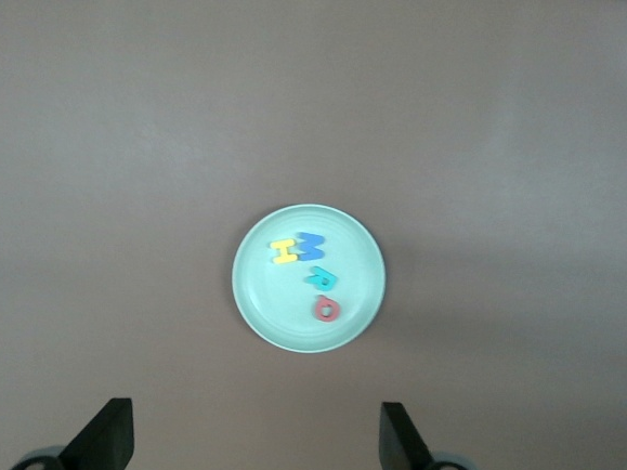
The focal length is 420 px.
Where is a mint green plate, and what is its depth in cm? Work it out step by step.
Pixel: (284, 308)
Edge pixels: (232, 278), (384, 278)
Size in the image = 384 - 232 = 152 px
Real size ≈ 20.2 cm
Depth = focal length × real size / size in the image = 420 × 20.2 / 152 = 55.8 cm
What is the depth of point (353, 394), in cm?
60.7
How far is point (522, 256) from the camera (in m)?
0.573
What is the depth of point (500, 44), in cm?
53.2
